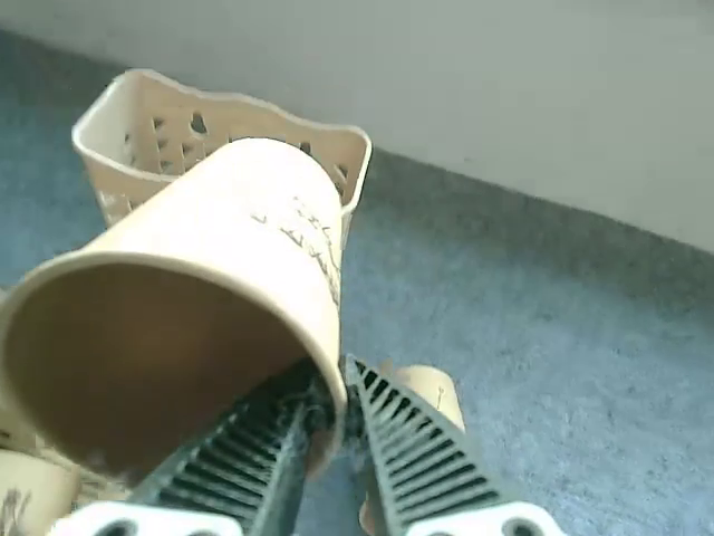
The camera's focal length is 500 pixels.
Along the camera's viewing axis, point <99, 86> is 20.3 inches out.
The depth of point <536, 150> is 19.9 inches.
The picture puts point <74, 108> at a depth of 19.3 inches.
